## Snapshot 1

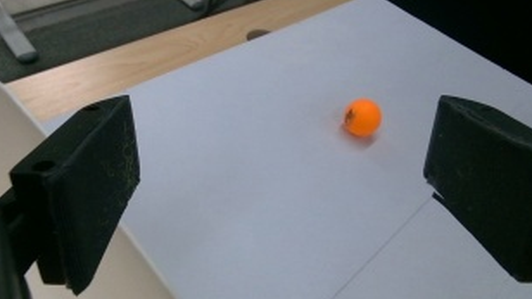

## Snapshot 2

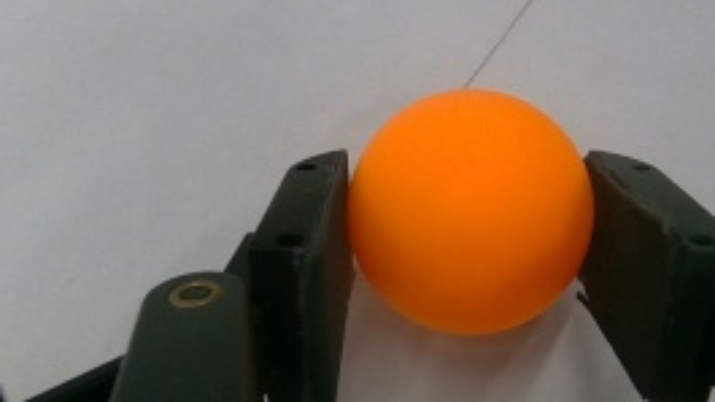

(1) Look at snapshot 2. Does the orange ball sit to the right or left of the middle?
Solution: Right
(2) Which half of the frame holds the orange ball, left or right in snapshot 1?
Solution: Right
